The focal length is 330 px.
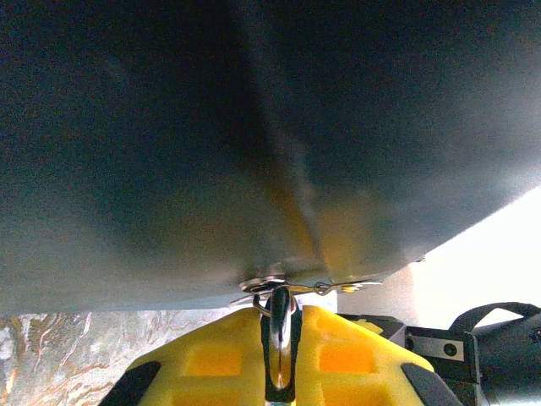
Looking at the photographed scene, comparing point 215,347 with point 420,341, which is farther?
point 420,341

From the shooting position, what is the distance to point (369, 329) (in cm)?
15.6

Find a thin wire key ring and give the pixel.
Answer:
(259, 307)

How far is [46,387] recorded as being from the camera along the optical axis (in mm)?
95

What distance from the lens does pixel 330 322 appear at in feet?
0.259

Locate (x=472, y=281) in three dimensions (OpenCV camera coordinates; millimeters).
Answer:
(382, 150, 636)

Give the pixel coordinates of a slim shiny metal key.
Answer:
(281, 334)

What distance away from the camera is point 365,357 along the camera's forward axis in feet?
0.222

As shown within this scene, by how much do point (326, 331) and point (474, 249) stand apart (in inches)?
26.95

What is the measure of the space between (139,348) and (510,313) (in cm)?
22.4

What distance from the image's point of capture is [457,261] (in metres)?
0.646

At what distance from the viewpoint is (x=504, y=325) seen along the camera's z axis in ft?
0.670

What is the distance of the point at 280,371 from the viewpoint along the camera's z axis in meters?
0.076

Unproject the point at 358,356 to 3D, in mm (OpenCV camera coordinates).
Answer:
(18, 32, 69)

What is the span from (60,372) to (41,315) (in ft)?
0.066

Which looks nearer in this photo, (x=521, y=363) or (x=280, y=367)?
(x=280, y=367)

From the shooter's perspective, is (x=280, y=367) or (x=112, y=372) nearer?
(x=280, y=367)

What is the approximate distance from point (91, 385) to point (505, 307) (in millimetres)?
236

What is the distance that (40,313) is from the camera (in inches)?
3.66
